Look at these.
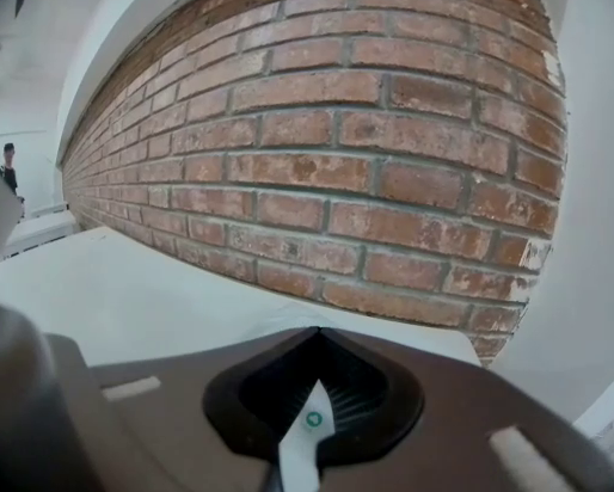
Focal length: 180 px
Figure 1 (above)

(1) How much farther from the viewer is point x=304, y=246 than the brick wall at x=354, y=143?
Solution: 6.7 cm
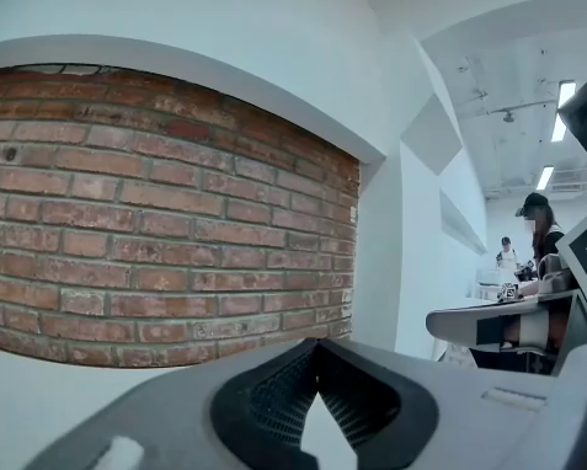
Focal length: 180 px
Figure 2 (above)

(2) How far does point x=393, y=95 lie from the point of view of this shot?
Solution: 57.8 cm
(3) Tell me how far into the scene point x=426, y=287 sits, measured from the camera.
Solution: 58.6 cm
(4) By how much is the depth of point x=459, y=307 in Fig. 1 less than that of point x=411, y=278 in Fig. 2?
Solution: 31.7 cm
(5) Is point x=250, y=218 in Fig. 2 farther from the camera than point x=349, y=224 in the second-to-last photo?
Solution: yes
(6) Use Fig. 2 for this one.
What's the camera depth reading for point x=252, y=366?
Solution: 7.2 cm
